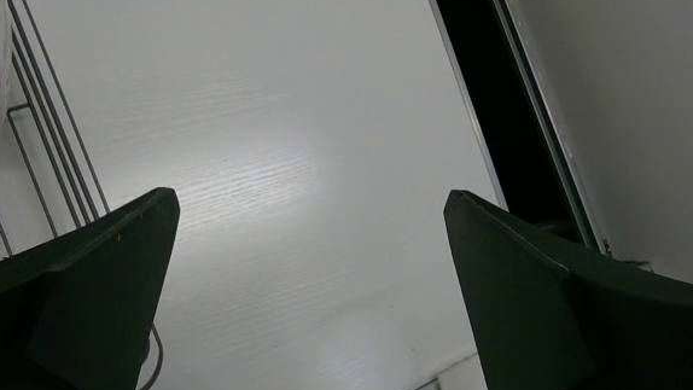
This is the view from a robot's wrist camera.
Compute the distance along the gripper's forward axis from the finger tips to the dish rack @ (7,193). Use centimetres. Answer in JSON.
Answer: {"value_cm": 12.0}
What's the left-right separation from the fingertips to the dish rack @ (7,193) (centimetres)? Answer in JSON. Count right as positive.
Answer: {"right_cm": -23.0}
